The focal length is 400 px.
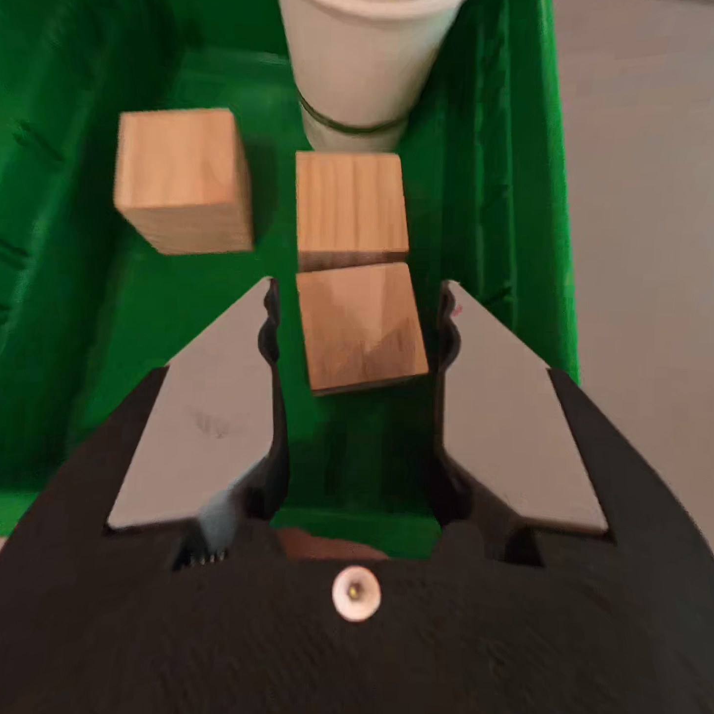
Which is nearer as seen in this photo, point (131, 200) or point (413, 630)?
point (413, 630)

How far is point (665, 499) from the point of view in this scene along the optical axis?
67 millimetres

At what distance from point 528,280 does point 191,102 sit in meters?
0.232

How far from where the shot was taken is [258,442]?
0.076 m

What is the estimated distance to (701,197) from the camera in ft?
0.849

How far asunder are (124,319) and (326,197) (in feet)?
0.416

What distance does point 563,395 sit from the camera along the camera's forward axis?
85mm

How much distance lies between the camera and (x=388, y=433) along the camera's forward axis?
21.5 cm

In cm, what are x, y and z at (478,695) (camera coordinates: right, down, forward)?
(1.3, 3.5, 4.6)

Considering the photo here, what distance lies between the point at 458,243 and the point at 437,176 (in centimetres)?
6.5

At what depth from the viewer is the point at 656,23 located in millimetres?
284

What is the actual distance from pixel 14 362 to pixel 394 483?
0.176 metres

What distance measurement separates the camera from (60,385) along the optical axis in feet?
0.625

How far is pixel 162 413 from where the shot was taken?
8.1cm

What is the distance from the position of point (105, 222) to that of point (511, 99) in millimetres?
209

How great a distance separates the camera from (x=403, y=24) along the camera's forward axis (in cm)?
13.9

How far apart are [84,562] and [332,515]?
108 mm

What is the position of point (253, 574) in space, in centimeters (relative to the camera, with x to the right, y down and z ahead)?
(-1.3, 2.8, 5.5)

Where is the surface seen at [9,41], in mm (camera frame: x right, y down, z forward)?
(-131, -119, 139)
